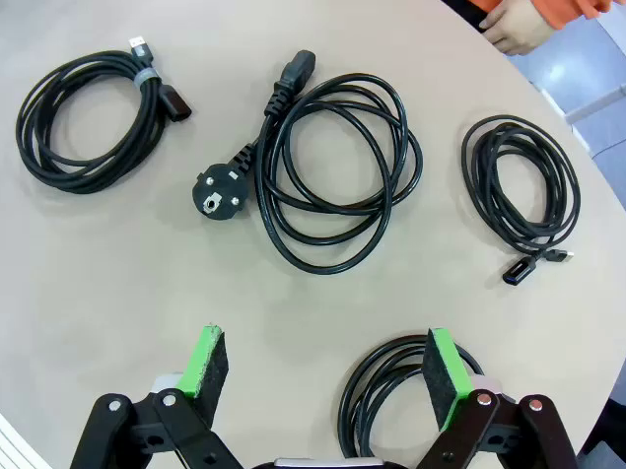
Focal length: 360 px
**How far off is the point at (398, 206) from whoever took this picture? No need to be exact. Reply in plain English.**
It's roughly 275 mm from the lens.

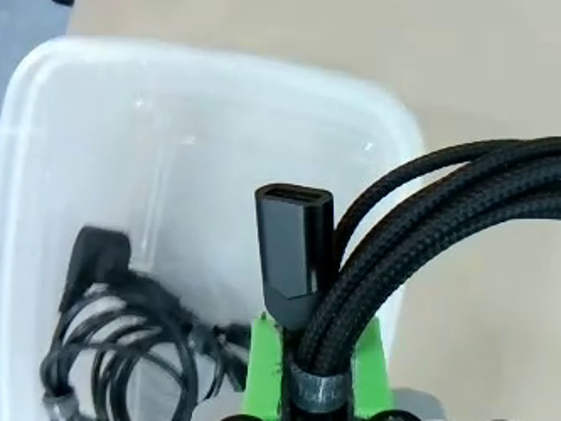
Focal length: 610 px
**How far off is the point at (553, 152) from whoever took this picture? No need to be exact. Reply in plain English.**
It's roughly 123 mm from the lens.

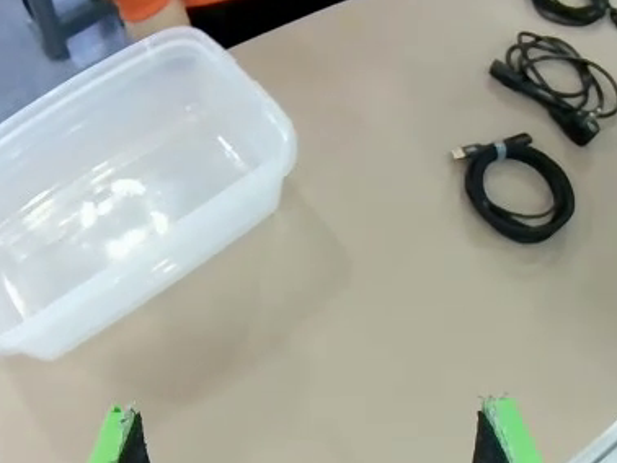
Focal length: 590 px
**How far off is the point at (4, 83) from whoever took this picture? No need to be exact. Reply in plain English.**
It's roughly 1878 mm from the lens.

